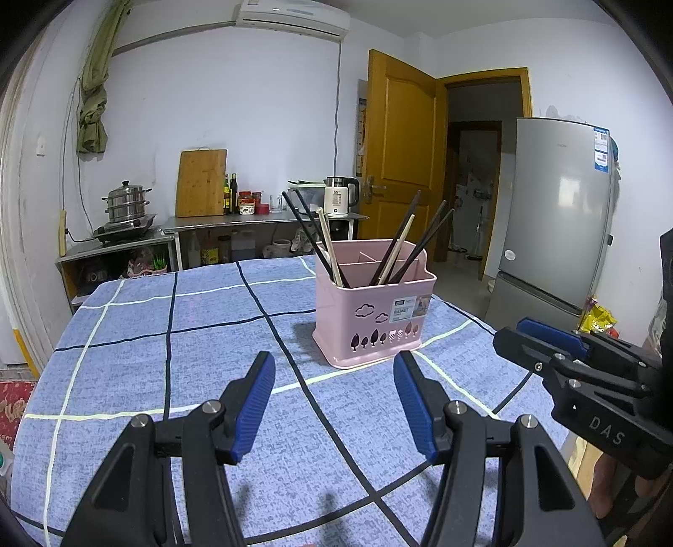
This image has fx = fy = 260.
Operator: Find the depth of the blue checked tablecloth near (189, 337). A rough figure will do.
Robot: ~34 cm
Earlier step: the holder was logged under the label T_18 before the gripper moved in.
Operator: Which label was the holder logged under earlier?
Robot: The holder was logged under the label T_18.
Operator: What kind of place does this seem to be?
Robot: It looks like a home kitchen or dining area with white walls.
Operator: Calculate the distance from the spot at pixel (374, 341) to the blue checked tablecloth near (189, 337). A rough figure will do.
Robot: ~27 cm
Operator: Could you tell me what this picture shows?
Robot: A robot gripper with open fingers reaches over a cloth-covered table with a pink holder of chopsticks on it, in a room with a wooden door, a silver fridge and a counter with cookware.
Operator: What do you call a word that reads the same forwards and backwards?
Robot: A palindrome
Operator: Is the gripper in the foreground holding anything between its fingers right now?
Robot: No, nothing
